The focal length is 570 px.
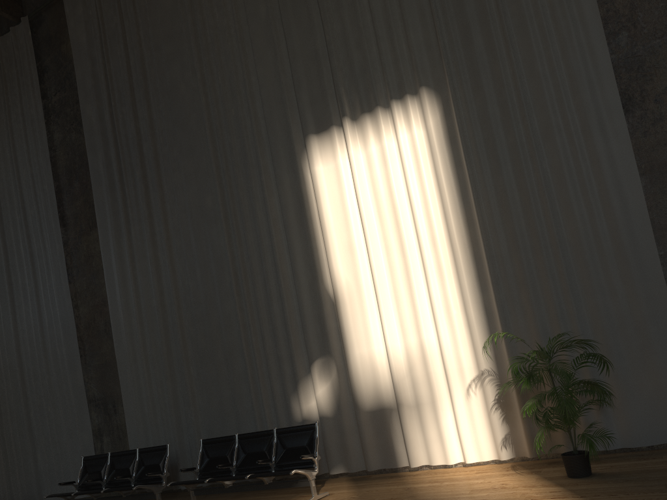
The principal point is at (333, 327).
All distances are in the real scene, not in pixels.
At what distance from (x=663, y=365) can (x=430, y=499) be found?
2627mm

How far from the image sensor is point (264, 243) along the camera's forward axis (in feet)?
25.7

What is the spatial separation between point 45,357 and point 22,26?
600cm

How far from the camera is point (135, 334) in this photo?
9141 millimetres

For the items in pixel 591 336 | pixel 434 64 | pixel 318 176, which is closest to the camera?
pixel 591 336

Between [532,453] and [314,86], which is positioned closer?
[532,453]

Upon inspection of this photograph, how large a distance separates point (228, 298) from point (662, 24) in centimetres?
596

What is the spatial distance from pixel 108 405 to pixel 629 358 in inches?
310

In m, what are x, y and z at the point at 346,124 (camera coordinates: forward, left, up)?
(7.13, -0.16, 2.53)

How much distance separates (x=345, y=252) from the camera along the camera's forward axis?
7256 mm

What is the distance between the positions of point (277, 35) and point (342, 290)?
3.59m

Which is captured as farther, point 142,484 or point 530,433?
point 142,484

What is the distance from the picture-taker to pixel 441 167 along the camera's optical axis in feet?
21.6

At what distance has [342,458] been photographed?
7317mm

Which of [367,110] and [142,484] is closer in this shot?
[367,110]

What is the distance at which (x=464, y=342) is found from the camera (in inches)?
257

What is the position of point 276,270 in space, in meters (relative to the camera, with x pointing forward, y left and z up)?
(7.72, 0.77, 0.77)

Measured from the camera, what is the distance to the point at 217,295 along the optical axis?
8.26 meters

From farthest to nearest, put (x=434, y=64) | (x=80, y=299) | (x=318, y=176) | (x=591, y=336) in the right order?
1. (x=80, y=299)
2. (x=318, y=176)
3. (x=434, y=64)
4. (x=591, y=336)

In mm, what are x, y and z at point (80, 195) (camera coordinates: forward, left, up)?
(9907, 4380, 2281)

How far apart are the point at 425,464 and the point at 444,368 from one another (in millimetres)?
1192

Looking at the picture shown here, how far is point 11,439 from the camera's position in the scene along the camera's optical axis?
1068 centimetres

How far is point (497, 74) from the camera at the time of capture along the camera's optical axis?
630 centimetres
